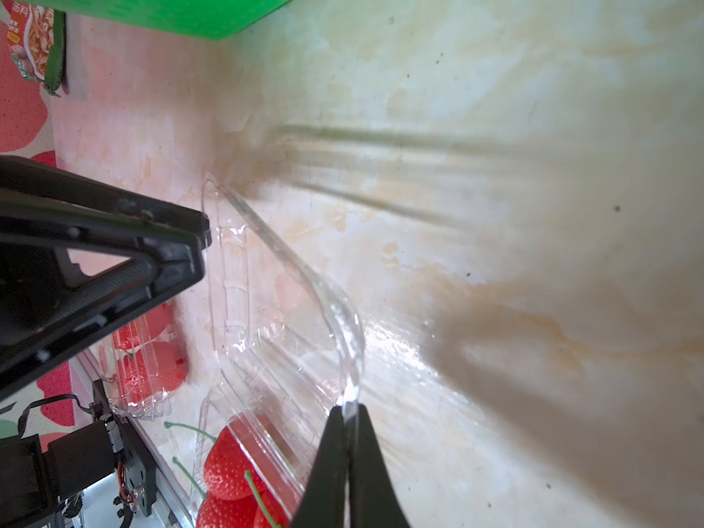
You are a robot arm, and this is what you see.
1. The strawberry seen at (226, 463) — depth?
about 16.3 cm
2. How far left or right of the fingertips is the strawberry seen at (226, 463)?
left 6.4 cm
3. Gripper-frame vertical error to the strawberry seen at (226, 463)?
down 7.9 cm
